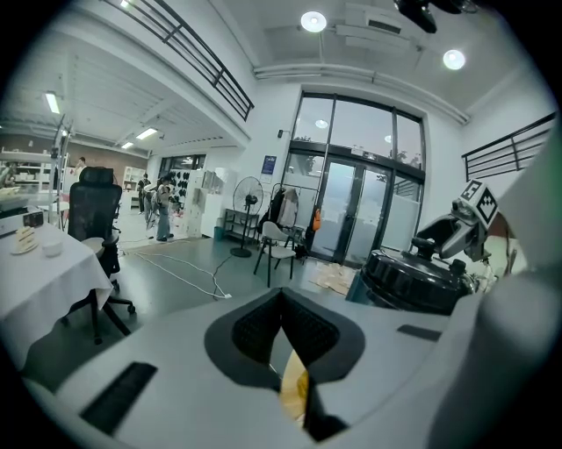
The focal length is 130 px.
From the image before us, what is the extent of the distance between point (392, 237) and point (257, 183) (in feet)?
10.904

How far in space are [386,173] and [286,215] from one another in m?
2.599

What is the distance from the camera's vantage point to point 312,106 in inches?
114.43

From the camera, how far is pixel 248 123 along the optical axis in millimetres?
3050

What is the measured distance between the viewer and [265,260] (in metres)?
2.405

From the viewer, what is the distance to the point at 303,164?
307.6 cm

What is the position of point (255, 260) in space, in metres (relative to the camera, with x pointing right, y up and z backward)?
(-0.450, -0.681, -2.326)

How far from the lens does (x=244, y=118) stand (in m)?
2.915

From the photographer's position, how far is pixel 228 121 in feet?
7.348

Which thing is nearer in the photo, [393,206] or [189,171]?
[393,206]

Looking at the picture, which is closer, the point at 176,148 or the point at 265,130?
the point at 265,130

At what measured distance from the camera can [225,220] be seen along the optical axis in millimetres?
2958

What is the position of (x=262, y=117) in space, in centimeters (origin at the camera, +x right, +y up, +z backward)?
(-44.6, 278.0, -293.6)

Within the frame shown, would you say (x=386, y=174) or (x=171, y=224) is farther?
(x=171, y=224)

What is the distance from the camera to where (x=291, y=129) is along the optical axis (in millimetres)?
2942

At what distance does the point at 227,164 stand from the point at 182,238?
227.0 centimetres

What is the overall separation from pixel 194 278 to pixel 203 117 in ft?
8.693
